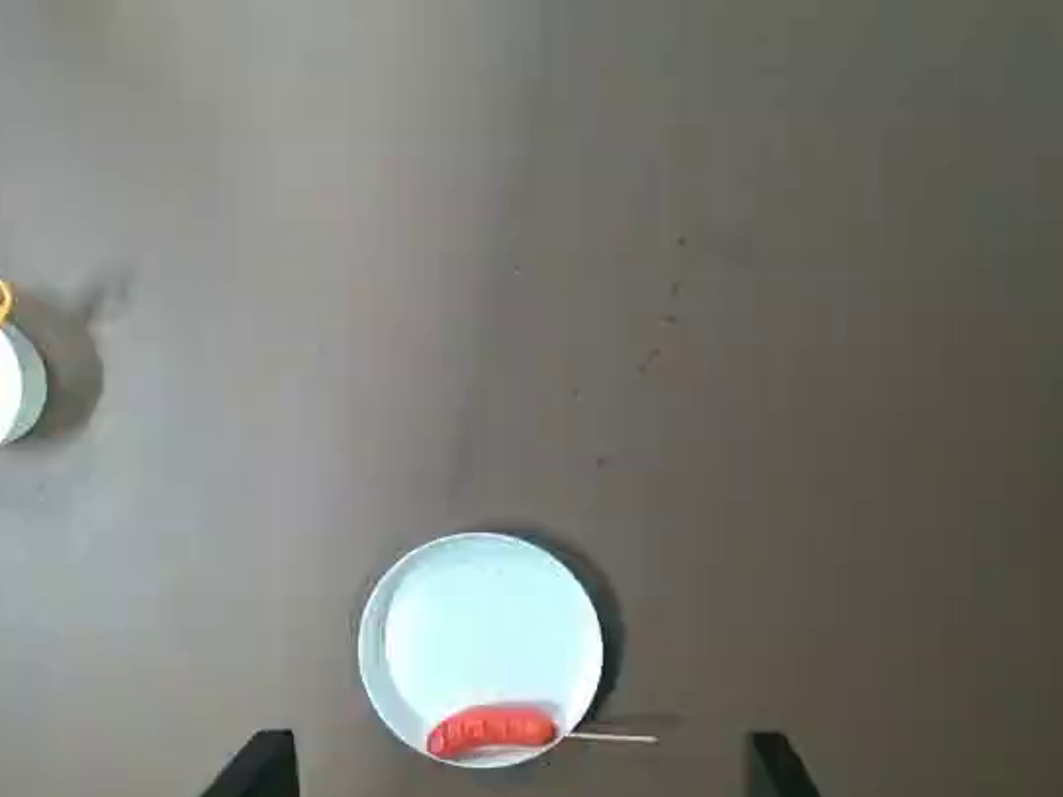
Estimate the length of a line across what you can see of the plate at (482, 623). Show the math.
Real size ≈ 18.2 cm
Edges: (358, 656), (597, 622)
Size in pixels = sqrt((597 - 358)^2 + (656 - 622)^2) = 241 px
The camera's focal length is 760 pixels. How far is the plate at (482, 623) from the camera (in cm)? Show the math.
Distance = focal length * real size / size in pixels = 760 * 18.2 / 241 = 57.4 cm
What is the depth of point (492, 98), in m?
0.543
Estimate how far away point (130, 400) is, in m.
0.567
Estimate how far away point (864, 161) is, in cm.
54.7
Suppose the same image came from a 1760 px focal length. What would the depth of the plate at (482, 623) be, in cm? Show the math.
Distance = focal length * real size / size in pixels = 1760 * 18.2 / 241 = 132.9 cm
